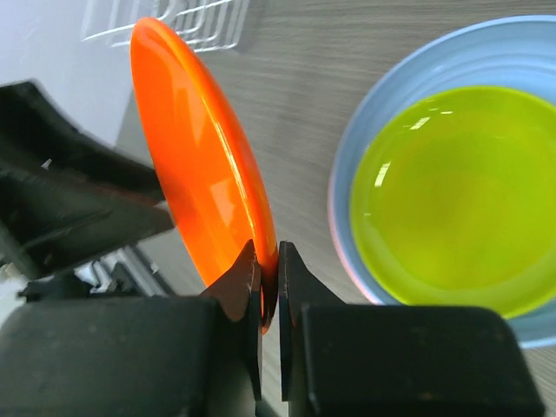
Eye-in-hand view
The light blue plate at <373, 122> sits 27 cm from the camera.
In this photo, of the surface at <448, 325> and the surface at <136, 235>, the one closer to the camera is the surface at <448, 325>.
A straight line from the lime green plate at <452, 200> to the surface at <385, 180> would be 5 cm long.
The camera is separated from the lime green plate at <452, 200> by 23 cm.
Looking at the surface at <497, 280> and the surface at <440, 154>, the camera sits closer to the surface at <497, 280>.
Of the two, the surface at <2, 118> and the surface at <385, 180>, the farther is the surface at <385, 180>.
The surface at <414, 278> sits 24 cm from the camera.
